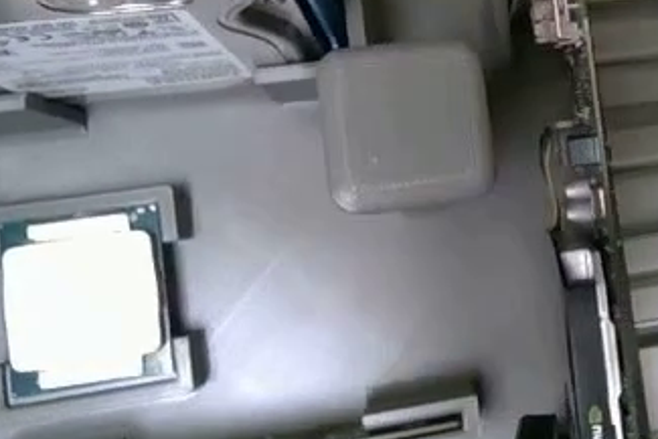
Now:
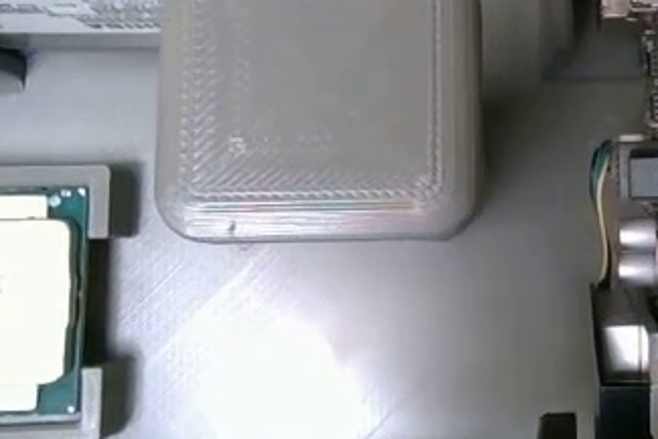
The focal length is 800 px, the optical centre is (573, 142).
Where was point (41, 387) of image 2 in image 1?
[145, 356]
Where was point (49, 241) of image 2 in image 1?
[136, 248]
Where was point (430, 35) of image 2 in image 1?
[466, 98]
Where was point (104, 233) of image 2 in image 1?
[173, 238]
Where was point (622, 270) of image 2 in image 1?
[569, 215]
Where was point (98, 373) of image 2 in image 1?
[185, 341]
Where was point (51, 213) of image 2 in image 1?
[132, 226]
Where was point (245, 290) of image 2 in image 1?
[284, 267]
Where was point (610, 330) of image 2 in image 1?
[565, 256]
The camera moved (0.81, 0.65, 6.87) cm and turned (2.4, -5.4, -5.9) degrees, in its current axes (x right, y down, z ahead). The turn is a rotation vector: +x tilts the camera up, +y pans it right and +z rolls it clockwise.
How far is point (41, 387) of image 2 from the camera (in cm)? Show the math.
Same point in image 1: (145, 356)
Lens distortion: too large to triangulate
Estimated depth ~ 18.0 cm
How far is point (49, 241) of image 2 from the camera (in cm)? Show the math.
Same point in image 1: (136, 248)
Lens distortion: too large to triangulate
Estimated depth ~ 18.2 cm
